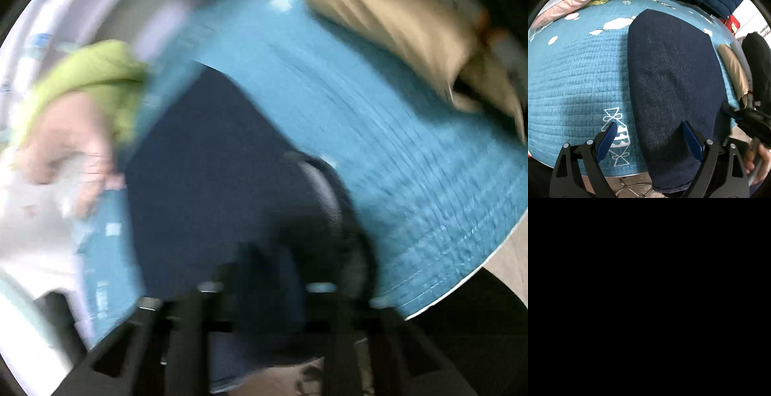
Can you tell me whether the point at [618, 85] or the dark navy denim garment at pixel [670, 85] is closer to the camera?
The dark navy denim garment at pixel [670, 85]
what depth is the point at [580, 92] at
0.132 metres
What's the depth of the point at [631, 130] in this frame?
0.136 metres
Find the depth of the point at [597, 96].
0.139 metres
